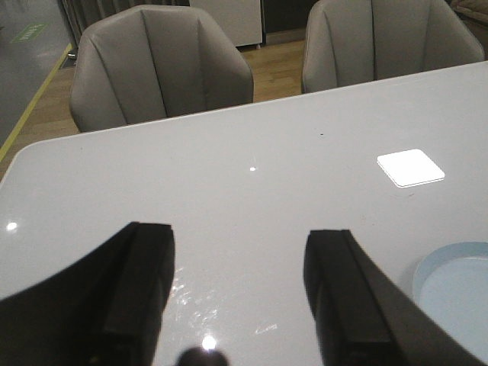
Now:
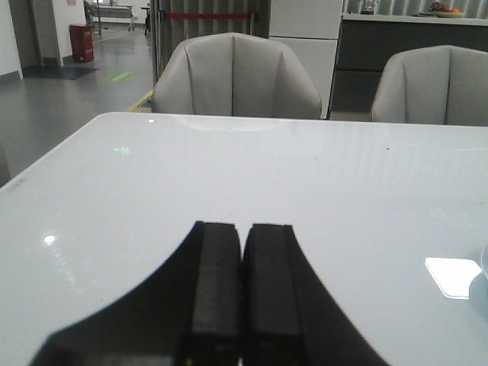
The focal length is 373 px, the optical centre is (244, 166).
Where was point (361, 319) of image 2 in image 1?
out of view
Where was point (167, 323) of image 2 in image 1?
on the gripper
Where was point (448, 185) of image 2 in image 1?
[379, 177]
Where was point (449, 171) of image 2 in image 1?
[379, 156]
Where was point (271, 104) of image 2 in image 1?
[200, 80]
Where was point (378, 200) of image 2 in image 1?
[317, 218]
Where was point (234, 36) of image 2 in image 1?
[142, 11]
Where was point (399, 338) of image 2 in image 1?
out of view
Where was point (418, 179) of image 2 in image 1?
[352, 175]
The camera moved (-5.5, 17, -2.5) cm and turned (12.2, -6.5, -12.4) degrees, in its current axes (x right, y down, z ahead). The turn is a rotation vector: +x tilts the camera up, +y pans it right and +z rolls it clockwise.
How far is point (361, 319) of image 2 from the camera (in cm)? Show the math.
In image 1: out of view, so can't triangulate
Depth by eye: about 33.4 cm
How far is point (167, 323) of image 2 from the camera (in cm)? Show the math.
In image 1: it moves with the camera, so can't triangulate
Depth by eye: about 6.9 cm
